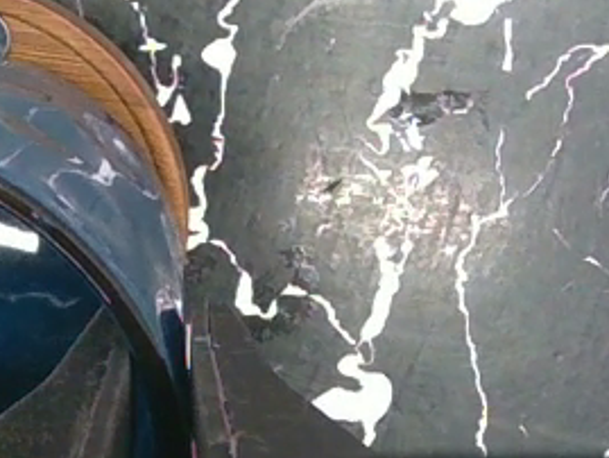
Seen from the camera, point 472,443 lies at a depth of 10.0 in.
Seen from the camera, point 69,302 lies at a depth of 7.3 in.
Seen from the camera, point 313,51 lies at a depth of 8.6 in.
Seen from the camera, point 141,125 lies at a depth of 7.7 in.
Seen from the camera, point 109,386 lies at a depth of 4.2 in.
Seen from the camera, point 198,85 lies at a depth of 8.6 in.
